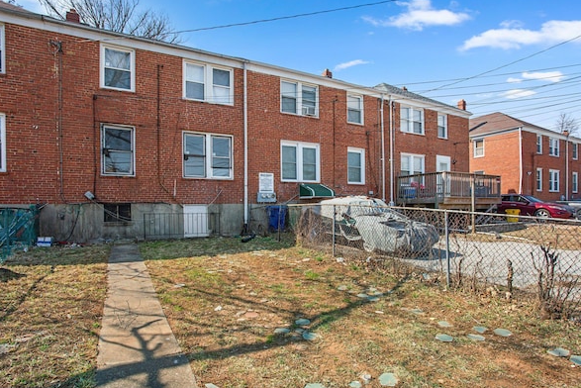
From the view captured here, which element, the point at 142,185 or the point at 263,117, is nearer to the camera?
the point at 142,185

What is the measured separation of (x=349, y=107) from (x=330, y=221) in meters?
9.39

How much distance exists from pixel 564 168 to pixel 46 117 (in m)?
35.8

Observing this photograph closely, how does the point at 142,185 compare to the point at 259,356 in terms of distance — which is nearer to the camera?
the point at 259,356

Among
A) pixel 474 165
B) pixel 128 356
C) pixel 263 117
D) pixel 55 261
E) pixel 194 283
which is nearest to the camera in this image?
pixel 128 356

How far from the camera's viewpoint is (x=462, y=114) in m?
20.0

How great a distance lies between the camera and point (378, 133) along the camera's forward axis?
16.6m

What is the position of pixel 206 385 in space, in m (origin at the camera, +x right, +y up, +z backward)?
(-0.64, -1.46, -2.54)

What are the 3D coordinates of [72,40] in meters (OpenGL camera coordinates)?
(-6.56, 4.64, -10.30)

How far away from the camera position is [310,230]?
8510 mm

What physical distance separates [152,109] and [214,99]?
222cm

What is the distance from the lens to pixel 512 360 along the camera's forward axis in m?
2.92

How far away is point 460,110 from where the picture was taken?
1976cm

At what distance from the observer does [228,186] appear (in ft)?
41.0

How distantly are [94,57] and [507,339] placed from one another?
12.4 m

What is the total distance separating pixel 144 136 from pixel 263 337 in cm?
968

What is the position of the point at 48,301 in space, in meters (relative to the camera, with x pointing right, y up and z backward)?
(-3.16, -1.40, -4.41)

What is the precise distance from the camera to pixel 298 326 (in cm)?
372

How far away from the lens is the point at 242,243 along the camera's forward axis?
993cm

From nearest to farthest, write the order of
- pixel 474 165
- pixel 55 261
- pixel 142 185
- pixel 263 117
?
pixel 55 261 < pixel 142 185 < pixel 263 117 < pixel 474 165

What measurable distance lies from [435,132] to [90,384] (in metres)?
19.6

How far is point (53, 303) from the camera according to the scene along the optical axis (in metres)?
4.34

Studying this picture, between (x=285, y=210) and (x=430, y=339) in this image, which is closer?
(x=430, y=339)
